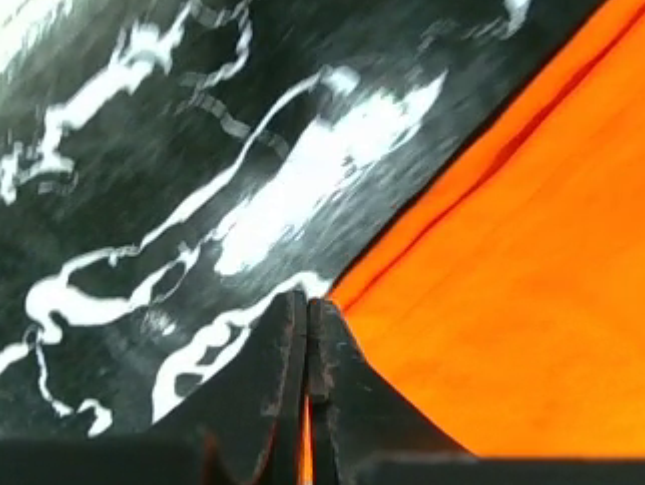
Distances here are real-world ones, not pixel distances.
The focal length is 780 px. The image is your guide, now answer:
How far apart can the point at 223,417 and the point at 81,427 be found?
0.148 meters

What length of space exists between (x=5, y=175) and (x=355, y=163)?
86 millimetres

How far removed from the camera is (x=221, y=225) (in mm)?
200

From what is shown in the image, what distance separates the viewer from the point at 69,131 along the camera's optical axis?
0.610 feet

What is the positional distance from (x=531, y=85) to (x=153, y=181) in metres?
0.096

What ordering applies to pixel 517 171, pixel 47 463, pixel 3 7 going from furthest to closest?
pixel 517 171
pixel 3 7
pixel 47 463

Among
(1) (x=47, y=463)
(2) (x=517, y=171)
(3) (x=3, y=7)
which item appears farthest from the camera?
(2) (x=517, y=171)

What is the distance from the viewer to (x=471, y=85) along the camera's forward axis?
190mm

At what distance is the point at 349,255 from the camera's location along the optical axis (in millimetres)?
207

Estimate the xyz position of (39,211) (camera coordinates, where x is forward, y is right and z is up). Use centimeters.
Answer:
(19.4, -7.1, 0.8)

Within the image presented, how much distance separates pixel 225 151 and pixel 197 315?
4.7cm

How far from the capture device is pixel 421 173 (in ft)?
0.651

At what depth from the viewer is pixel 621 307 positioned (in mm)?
221

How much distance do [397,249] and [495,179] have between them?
0.031 metres

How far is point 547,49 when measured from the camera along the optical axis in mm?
188

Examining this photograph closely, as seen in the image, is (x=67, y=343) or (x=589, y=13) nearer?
(x=589, y=13)

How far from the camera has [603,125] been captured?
7.77 inches

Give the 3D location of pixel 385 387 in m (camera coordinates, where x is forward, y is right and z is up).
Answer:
(0.100, 0.008, -0.018)

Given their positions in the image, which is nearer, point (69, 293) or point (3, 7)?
point (3, 7)

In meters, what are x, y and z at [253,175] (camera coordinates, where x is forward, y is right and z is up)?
(0.195, -0.017, 0.017)

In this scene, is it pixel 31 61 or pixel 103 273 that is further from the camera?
pixel 103 273

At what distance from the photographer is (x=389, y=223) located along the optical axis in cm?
20.4

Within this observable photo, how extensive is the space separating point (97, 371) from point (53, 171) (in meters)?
0.059
